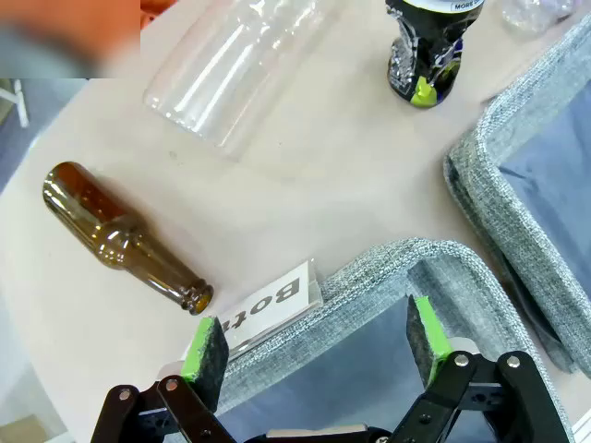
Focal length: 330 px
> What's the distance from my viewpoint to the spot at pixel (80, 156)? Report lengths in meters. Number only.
0.302
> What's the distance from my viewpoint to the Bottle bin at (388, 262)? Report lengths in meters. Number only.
0.172
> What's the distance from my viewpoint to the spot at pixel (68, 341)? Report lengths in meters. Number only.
0.286
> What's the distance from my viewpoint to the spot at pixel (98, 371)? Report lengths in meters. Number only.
0.277
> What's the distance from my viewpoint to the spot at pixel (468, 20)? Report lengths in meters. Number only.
0.140
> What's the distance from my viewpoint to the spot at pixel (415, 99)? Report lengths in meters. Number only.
0.235
